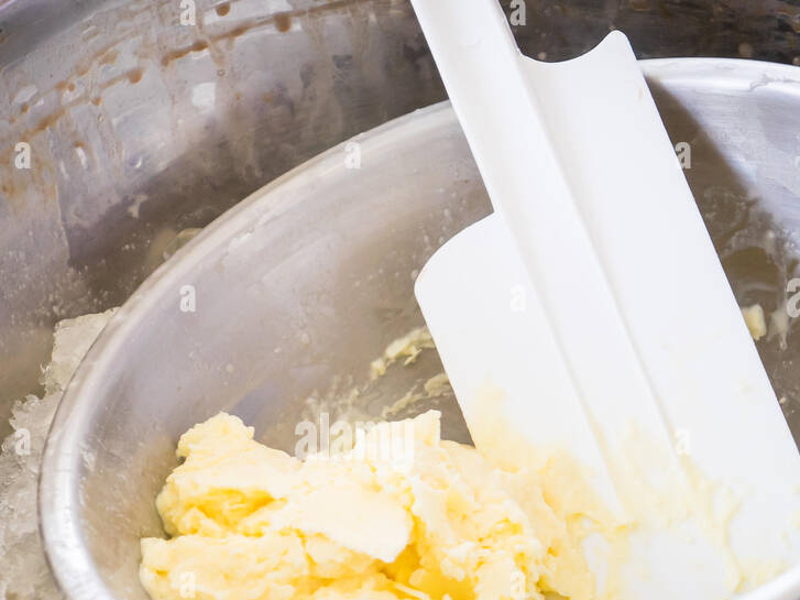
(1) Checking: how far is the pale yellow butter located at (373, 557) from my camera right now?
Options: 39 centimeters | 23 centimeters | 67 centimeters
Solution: 39 centimeters
